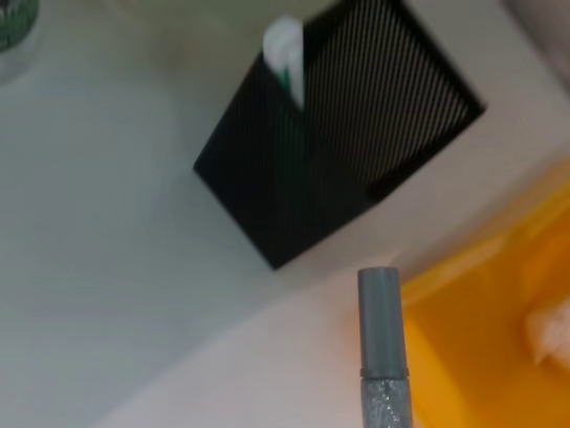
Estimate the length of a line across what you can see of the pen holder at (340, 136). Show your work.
Actual size ≈ 12.8 cm
Edge pixels: (217, 198), (427, 32)
Size in pixels = sqrt((427 - 217)^2 + (198 - 32)^2) = 268 px
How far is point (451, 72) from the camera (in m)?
0.262
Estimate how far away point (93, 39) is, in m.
0.335
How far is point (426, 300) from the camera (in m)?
0.355
